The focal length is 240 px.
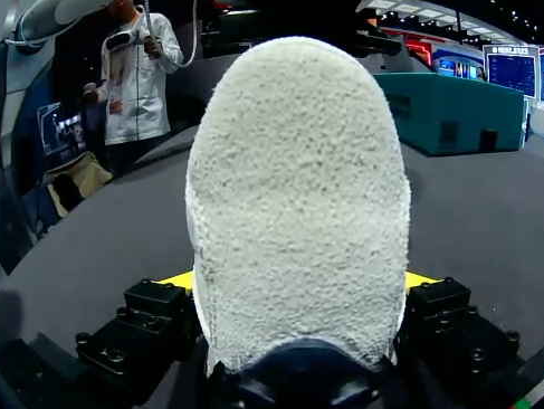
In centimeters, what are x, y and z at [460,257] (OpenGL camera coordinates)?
(14.1, -4.5, -13.5)

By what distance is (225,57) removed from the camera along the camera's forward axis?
2176 mm

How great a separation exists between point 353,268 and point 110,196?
16.06 inches

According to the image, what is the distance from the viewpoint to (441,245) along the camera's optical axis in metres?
0.153

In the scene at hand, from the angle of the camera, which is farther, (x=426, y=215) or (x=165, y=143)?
(x=165, y=143)

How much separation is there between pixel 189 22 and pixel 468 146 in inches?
115.90

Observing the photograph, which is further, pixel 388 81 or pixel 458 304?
pixel 388 81

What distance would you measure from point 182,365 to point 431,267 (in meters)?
0.172

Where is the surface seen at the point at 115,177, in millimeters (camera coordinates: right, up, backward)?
(-337, 50, -426)

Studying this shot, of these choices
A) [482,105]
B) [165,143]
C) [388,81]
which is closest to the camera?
[482,105]

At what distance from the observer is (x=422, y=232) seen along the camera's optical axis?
0.171 meters

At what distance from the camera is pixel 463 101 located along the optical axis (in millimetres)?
271

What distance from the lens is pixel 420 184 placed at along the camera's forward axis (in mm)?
247

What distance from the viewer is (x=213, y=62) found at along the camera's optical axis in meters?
2.193

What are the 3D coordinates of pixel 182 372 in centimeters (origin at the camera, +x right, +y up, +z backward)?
(-5.0, -9.1, -9.7)

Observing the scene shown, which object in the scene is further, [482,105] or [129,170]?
[129,170]

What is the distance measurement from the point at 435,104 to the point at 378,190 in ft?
1.174

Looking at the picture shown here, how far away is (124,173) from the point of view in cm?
43.7

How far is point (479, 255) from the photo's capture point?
0.425ft

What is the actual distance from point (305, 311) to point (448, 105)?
15.61 inches

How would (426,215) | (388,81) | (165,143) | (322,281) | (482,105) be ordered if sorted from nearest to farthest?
(322,281) < (426,215) < (482,105) < (388,81) < (165,143)

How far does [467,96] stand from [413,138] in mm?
136

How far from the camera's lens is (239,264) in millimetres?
60
